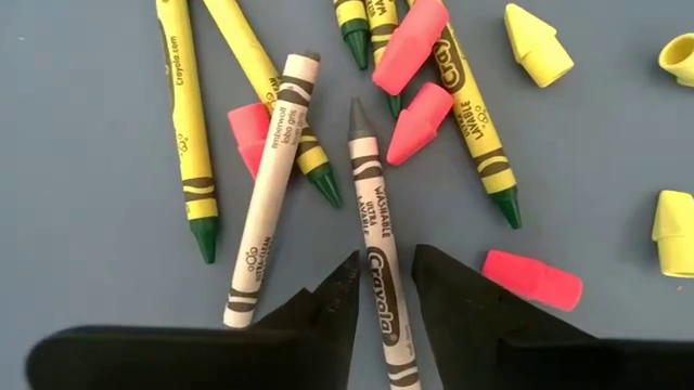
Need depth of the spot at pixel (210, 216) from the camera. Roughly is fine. About 0.10 m from the camera.
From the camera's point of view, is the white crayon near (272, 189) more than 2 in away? Yep
